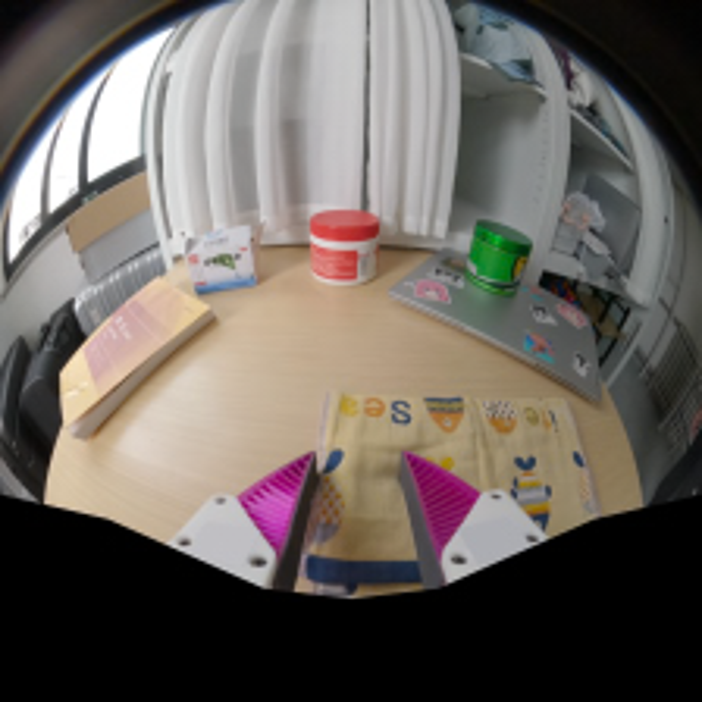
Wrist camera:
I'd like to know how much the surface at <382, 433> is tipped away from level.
5°
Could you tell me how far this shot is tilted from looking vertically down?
46°
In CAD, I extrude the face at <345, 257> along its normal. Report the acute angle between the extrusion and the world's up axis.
86°
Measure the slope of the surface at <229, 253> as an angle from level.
77°
